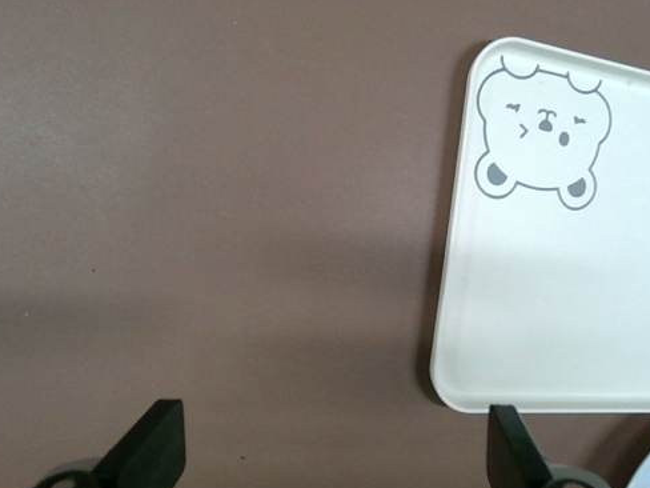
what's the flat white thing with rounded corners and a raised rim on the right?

It's a tray with a cartoon bear face printed on it.

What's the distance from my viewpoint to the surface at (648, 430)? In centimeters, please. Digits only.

41.0

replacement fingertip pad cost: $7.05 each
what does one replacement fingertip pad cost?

One replacement fingertip pad costs $7.05.

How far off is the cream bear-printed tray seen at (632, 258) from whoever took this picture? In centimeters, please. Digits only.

39.0

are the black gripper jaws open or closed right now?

open, spread apart

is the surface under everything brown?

Yes, the surface is brown.

